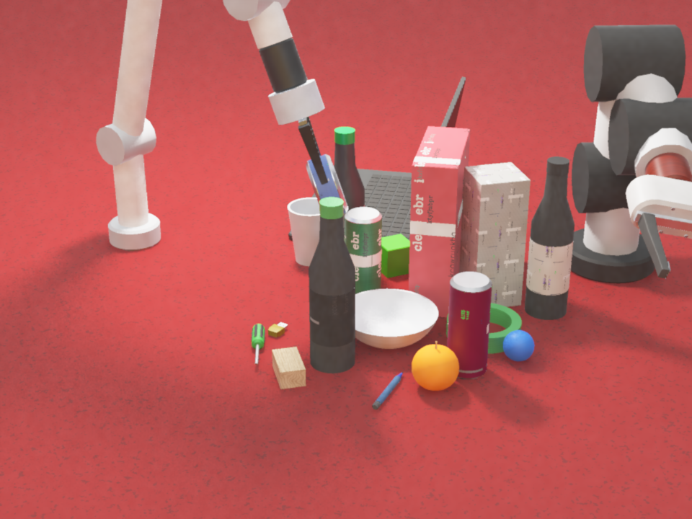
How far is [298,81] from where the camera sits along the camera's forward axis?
1489 mm

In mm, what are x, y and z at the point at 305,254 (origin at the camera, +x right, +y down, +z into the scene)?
(-63, -8, 1742)

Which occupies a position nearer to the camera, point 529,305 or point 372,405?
point 372,405

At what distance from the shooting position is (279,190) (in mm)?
2032

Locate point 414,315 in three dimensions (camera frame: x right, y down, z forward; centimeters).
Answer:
(9.7, 7.9, 157.5)

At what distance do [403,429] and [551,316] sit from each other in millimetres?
352

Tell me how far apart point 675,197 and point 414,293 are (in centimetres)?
38.0

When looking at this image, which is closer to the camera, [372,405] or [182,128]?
[372,405]

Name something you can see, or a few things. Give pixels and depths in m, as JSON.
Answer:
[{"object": "USB stick", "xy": [277, 329], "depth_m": 1.552}, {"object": "bottle", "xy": [331, 294], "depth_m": 1.416}]

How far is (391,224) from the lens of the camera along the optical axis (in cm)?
186.6

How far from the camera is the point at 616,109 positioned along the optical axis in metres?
1.581

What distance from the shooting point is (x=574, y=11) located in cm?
325.9

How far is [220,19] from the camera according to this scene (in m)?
3.172

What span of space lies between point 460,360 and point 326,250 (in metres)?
0.225

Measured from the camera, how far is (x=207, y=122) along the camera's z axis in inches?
93.47

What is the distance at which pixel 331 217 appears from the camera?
4.547 feet

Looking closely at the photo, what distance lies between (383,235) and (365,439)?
554mm
